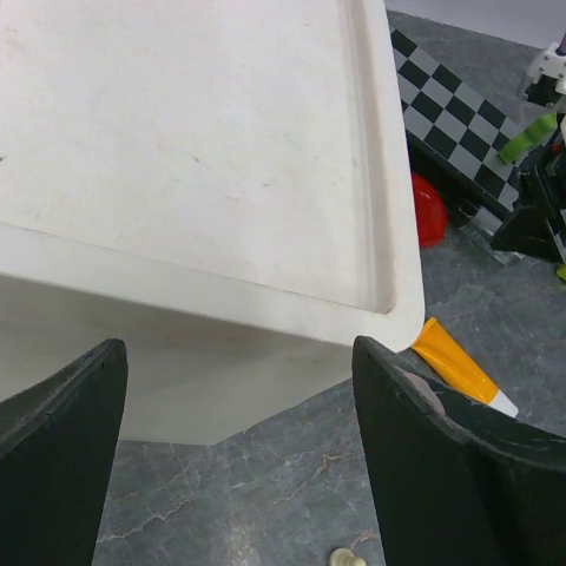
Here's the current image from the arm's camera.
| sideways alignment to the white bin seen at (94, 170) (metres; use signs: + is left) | +0.051 |
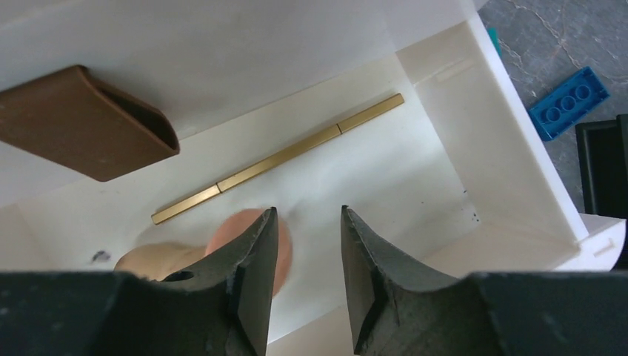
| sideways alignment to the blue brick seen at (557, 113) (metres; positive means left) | -0.208 |
